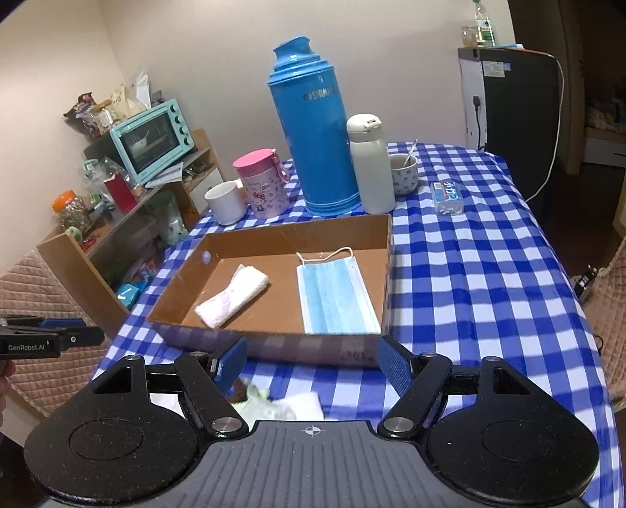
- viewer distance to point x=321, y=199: 57.4 centimeters
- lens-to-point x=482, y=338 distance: 29.9 centimeters
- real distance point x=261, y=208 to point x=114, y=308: 69.1 centimeters
